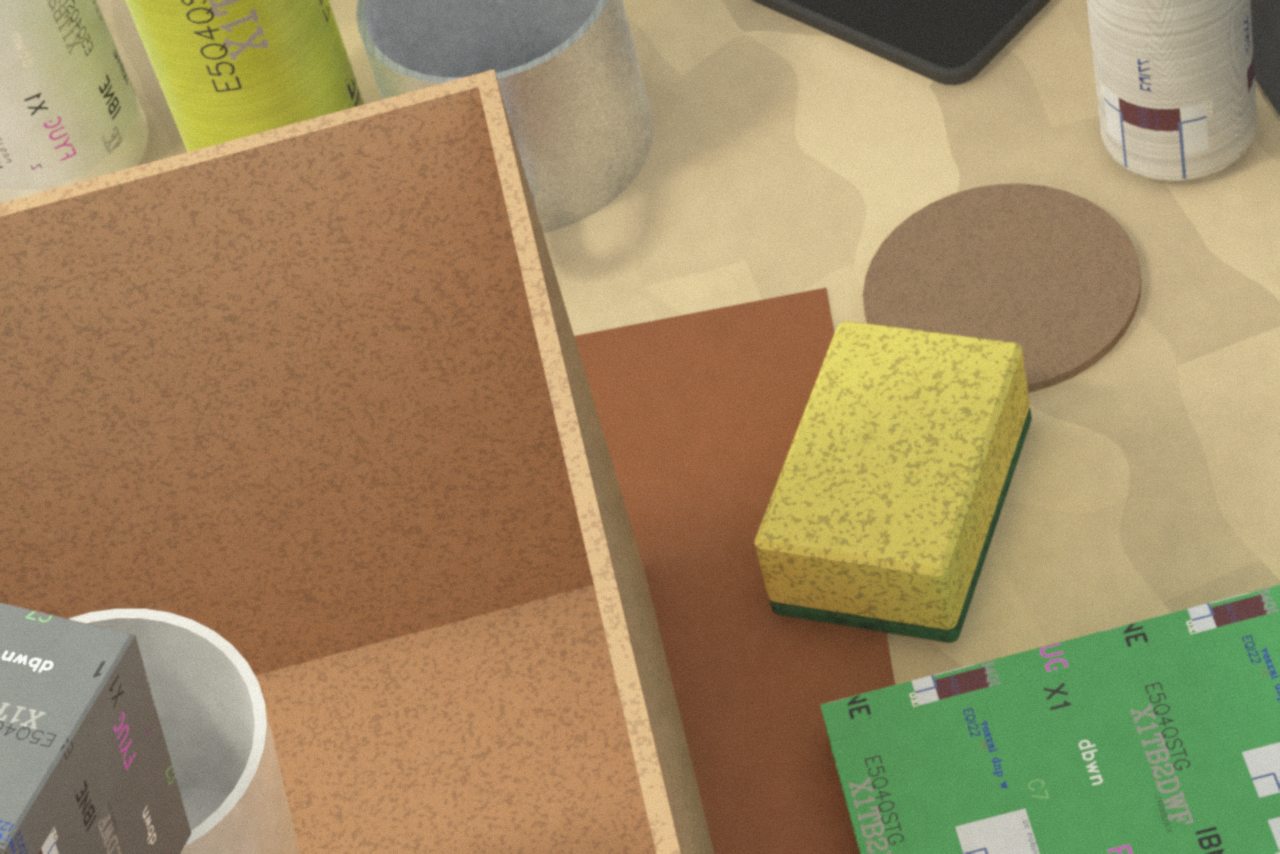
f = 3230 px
How much distance separates the camera from pixel column 568, row 794?
Answer: 97.8 cm
Guess how far the mug located at column 547, row 99 is from the lens.
Answer: 109.7 cm
Tell me which of pixel column 1014, row 760 and the coaster located at column 1011, row 276 sits nearer to the lens.
Answer: Pixel column 1014, row 760
